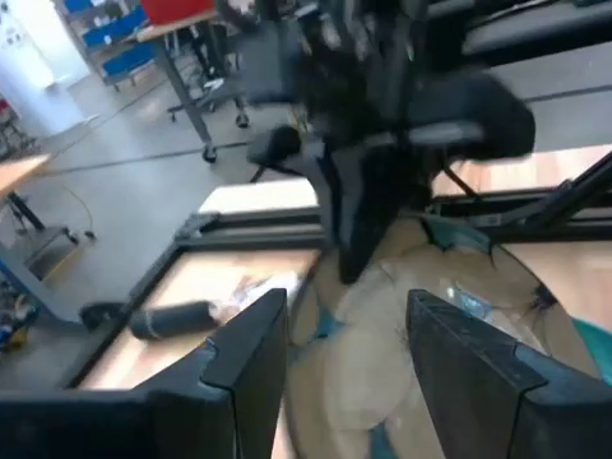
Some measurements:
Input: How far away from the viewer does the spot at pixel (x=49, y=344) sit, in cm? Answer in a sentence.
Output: The camera is separated from the spot at pixel (x=49, y=344) by 202.0 cm.
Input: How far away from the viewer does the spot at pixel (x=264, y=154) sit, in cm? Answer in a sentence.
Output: The camera is separated from the spot at pixel (x=264, y=154) by 28.8 cm.
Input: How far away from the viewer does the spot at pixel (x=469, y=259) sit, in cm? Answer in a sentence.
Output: The camera is separated from the spot at pixel (x=469, y=259) by 27.2 cm.
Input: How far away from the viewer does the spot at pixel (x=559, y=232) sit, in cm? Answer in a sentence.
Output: The camera is separated from the spot at pixel (x=559, y=232) by 41.6 cm.
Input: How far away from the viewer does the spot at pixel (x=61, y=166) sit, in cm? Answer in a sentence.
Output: The camera is separated from the spot at pixel (x=61, y=166) by 433.8 cm.
